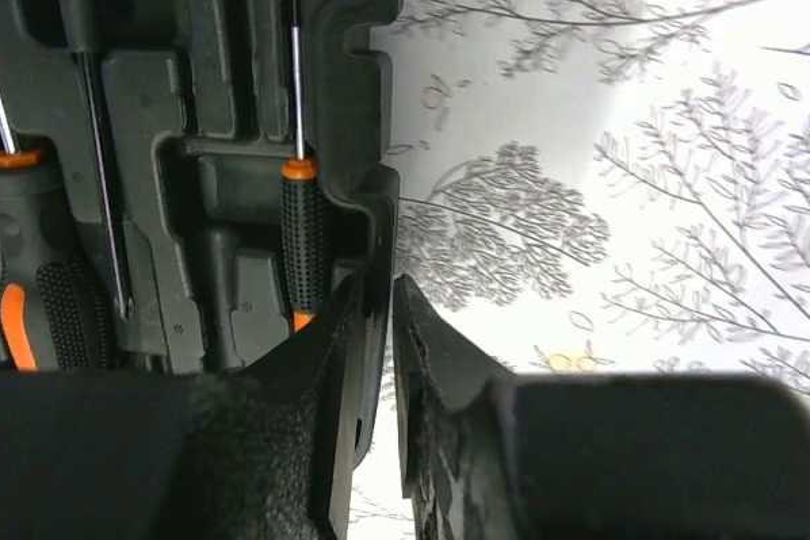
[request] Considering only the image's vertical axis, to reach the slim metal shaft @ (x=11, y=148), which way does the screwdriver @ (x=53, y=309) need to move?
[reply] Up.
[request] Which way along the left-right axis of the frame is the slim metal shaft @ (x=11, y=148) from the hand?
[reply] Left.
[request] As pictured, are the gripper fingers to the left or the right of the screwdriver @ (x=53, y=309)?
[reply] Right.
